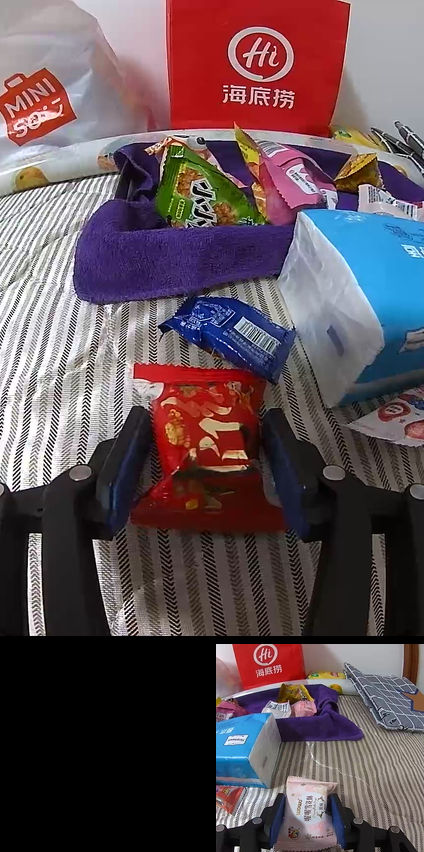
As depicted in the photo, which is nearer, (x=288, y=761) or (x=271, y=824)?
(x=271, y=824)

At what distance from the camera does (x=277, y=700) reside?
286 mm

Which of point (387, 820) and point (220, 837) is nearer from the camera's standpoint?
point (220, 837)

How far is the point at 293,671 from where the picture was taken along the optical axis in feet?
1.149

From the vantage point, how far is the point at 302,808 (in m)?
0.094

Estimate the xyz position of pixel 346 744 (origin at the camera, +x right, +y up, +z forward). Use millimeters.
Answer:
(39, 6, 187)

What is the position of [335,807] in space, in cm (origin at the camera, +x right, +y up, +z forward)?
(1.3, -4.5, 8.9)

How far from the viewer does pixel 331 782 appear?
0.134m

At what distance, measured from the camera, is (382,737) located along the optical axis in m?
0.204

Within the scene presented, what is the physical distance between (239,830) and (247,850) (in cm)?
2.4

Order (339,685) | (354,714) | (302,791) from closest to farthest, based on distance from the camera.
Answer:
(302,791) → (354,714) → (339,685)

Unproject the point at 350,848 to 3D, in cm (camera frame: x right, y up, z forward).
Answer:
(2.0, -5.8, 5.7)

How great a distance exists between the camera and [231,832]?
53 millimetres

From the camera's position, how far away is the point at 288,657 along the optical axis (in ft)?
1.036

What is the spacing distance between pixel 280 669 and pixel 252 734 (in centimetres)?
33.6

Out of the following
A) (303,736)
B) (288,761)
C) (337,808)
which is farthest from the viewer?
(303,736)

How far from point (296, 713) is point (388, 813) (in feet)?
0.649

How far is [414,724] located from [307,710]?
212mm

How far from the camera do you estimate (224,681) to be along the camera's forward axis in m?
0.327

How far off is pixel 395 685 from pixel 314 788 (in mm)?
436

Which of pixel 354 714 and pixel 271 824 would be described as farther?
pixel 354 714

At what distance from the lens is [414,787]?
129mm

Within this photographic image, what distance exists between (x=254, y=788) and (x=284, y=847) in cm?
8.0
